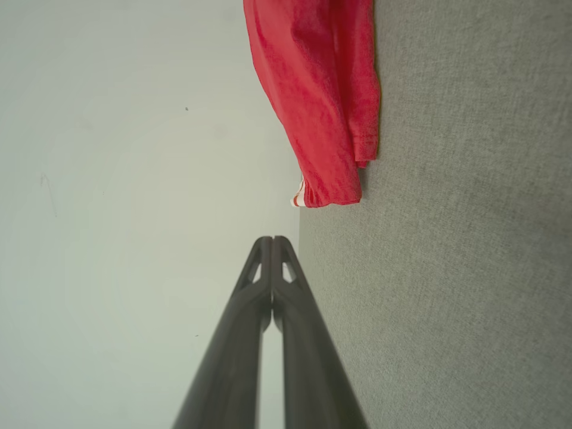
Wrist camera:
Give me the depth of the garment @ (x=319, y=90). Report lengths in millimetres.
174 mm, roughly.
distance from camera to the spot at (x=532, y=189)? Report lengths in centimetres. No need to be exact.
The camera is 10 cm from the spot at (x=532, y=189).
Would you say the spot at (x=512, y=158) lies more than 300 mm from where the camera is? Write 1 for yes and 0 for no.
0
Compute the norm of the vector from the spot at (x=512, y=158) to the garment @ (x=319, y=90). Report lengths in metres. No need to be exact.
Approximately 0.11 m.
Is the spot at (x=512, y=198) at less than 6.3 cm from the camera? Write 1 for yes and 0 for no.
0
